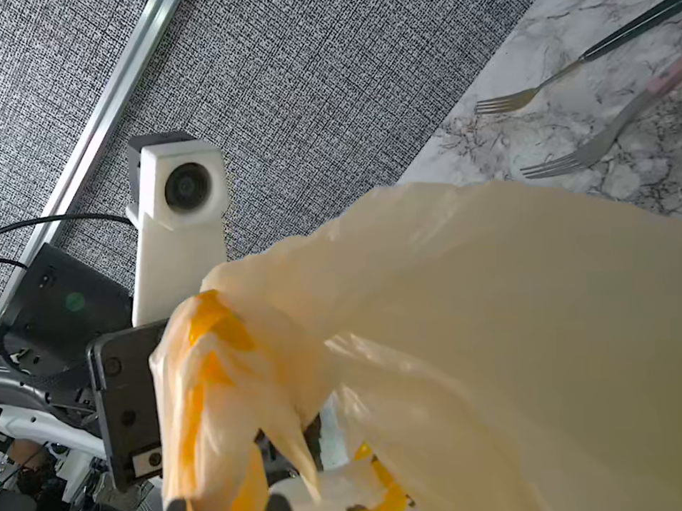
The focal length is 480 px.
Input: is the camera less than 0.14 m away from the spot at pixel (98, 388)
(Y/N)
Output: N.
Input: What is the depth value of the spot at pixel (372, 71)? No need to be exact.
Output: 0.71 m.
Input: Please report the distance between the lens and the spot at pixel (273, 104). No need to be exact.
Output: 0.69 m.
